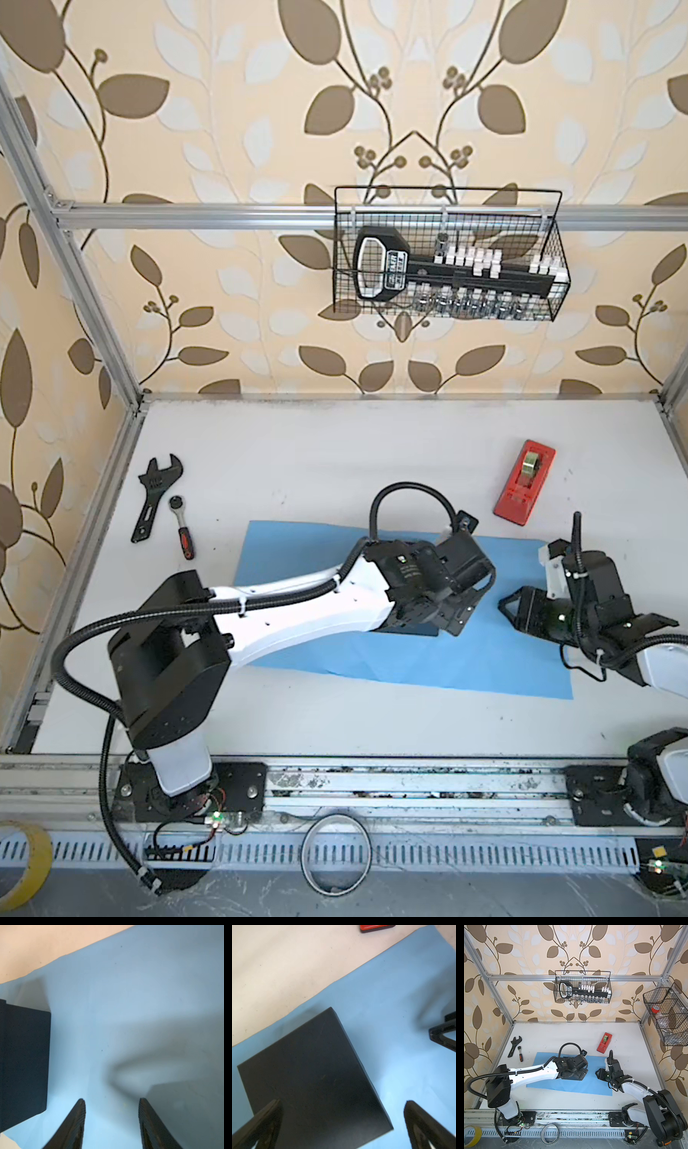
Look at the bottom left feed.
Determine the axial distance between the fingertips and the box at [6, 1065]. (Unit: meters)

0.042 m

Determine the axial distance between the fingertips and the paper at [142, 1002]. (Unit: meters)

0.042 m

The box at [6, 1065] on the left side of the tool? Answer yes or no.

yes

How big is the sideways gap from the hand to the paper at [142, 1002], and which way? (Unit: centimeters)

2.6 cm to the right

